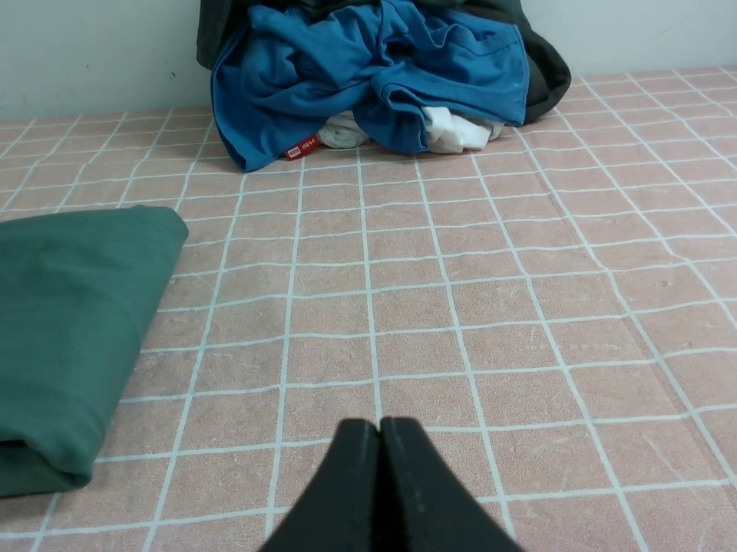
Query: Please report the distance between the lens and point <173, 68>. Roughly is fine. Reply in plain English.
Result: Depth: 729 millimeters.
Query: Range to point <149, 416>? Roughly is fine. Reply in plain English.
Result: 338 millimeters from the camera.
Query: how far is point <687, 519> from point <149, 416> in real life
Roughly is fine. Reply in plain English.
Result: They're about 242 millimeters apart.
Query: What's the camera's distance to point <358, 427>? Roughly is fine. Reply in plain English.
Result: Point <358, 427> sits about 109 millimeters away.
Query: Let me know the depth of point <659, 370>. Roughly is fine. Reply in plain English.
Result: Approximately 348 millimeters.
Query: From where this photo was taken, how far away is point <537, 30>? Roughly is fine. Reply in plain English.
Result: 732 millimeters from the camera.
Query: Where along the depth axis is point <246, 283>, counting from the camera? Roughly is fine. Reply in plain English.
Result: Depth: 436 millimeters.
